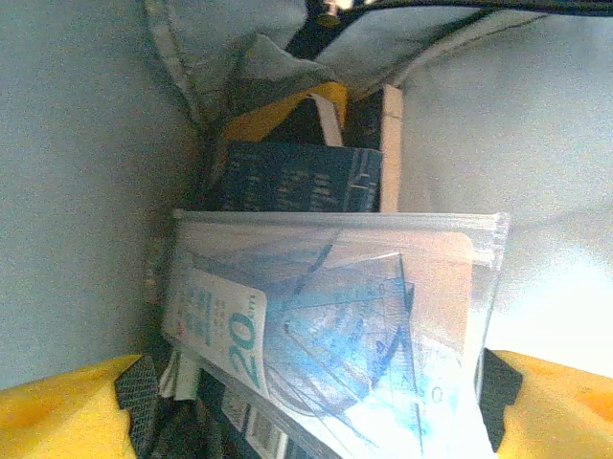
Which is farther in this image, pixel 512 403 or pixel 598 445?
pixel 512 403

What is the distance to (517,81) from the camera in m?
0.194

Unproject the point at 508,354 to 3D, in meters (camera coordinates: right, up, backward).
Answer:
(0.045, -0.027, -0.084)

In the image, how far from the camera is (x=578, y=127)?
0.172m

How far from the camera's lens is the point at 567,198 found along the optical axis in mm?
171

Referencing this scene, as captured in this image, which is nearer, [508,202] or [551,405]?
[551,405]

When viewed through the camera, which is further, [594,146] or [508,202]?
[508,202]

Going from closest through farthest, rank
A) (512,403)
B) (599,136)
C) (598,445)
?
(598,445) → (512,403) → (599,136)

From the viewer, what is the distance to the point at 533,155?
0.605 ft

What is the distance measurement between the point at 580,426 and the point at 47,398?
9.2cm

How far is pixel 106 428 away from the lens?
0.239 ft

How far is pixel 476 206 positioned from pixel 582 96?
0.221ft

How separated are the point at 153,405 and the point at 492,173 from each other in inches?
7.37

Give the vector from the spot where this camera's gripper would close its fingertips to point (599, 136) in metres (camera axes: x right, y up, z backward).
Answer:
(0.127, 0.077, -0.072)

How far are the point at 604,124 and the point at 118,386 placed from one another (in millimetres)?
206

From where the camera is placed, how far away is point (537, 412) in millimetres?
68

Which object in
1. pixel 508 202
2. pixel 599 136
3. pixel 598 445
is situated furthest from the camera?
pixel 508 202

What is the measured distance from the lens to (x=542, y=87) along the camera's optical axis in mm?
185

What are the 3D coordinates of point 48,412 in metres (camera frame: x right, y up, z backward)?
(-0.048, -0.034, -0.070)

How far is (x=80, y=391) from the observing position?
0.071m

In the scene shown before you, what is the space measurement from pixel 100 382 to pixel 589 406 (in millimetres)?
93

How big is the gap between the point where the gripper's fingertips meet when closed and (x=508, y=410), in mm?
43

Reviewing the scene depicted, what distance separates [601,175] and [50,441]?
0.676 feet

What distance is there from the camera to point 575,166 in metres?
0.170

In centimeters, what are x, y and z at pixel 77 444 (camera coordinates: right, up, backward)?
(-3.9, -3.6, -6.4)

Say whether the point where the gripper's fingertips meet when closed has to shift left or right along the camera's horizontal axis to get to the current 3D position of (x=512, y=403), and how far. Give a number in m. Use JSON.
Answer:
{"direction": "right", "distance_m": 0.040}

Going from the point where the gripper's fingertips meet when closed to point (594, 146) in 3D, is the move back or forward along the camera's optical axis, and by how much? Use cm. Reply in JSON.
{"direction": "forward", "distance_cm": 7.3}
